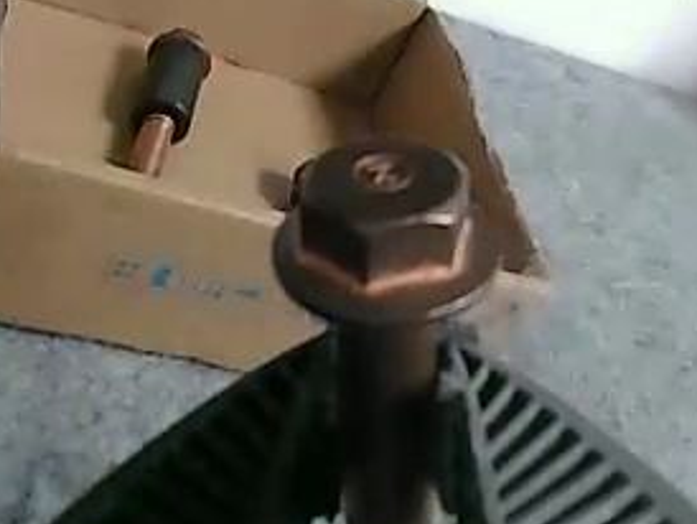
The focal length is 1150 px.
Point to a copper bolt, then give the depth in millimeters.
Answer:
(377, 316), 100 millimeters

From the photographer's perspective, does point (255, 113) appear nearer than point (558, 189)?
Yes

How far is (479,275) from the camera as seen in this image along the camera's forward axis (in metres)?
0.100

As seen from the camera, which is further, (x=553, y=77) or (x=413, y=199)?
(x=553, y=77)

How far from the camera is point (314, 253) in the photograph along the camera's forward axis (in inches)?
4.06

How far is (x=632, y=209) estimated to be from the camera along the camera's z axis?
485 millimetres

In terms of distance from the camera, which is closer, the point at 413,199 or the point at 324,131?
the point at 413,199

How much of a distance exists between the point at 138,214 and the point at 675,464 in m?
0.199

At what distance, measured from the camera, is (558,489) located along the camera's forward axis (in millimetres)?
95

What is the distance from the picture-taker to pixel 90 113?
351mm

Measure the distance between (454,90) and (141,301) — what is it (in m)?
0.149

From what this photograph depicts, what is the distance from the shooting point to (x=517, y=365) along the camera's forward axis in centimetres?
36.4

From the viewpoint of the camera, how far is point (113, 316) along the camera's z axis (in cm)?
28.3

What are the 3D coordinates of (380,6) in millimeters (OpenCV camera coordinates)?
(11, -92, 407)

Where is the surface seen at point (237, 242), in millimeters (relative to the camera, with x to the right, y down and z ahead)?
(-26, -5, 273)

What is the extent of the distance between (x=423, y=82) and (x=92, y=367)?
173mm

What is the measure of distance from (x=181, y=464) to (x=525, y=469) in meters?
0.032

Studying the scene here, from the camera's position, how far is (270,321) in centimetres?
29.4
